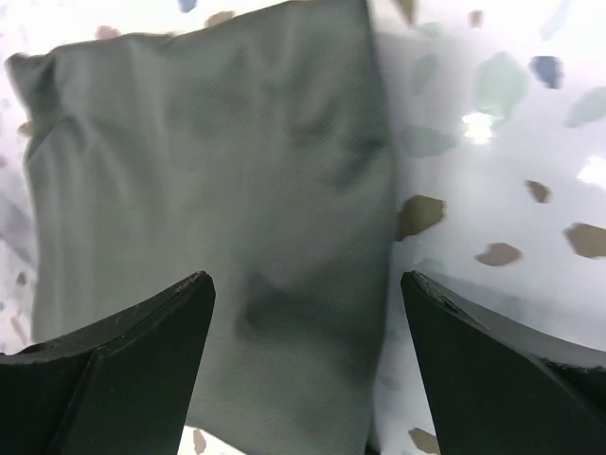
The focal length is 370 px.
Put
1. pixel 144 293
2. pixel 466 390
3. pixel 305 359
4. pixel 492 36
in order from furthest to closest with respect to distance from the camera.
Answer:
pixel 144 293 > pixel 305 359 > pixel 492 36 > pixel 466 390

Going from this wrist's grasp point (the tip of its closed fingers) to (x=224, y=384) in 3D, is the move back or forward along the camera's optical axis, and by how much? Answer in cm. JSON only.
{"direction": "forward", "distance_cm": 2.3}

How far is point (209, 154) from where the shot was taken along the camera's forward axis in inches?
6.64

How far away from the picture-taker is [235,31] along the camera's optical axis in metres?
0.146

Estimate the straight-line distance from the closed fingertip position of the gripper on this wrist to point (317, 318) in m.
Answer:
0.019

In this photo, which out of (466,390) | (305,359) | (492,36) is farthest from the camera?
(305,359)

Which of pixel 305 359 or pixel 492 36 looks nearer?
pixel 492 36

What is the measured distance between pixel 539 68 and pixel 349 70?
0.061m

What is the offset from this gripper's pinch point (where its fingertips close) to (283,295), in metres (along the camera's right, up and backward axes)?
(-0.010, -0.008, -0.009)

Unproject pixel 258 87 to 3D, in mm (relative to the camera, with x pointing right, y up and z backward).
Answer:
(-21, 58, -148)

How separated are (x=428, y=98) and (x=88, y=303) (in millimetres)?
209

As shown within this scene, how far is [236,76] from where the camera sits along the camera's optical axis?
0.151 m

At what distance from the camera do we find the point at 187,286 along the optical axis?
122 millimetres

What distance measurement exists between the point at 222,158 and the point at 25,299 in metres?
0.285

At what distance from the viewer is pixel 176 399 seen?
0.108 meters

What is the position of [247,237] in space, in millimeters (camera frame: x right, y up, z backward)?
(-27, -2, -162)

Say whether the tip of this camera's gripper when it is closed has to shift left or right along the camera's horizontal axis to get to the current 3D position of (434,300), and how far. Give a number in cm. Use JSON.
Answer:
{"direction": "right", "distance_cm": 3.9}

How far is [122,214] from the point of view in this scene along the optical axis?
19.9cm

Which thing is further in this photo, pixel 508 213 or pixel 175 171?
pixel 175 171

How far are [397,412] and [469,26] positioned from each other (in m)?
0.157

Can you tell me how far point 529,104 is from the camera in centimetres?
12.0

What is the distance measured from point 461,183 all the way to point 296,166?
0.062 m

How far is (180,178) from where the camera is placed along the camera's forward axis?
0.179m

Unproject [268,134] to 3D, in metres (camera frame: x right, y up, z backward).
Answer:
(-0.017, 0.040, -0.151)

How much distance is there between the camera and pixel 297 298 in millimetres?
156

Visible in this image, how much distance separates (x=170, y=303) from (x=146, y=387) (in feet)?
0.079
